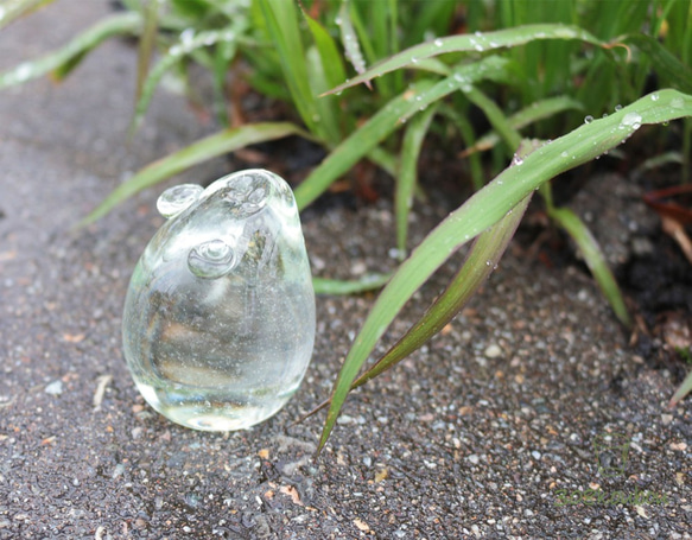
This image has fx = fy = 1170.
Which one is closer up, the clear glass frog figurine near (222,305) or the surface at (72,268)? It's the clear glass frog figurine near (222,305).
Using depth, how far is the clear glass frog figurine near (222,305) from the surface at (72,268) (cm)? Somewhere around 11.6 cm.
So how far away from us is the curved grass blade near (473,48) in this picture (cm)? Roughly 34.4 cm.
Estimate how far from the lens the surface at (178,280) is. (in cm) The surface at (178,280) sits about 30.6 cm away.
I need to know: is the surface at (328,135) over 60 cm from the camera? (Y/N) N
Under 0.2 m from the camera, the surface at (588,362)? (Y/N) N
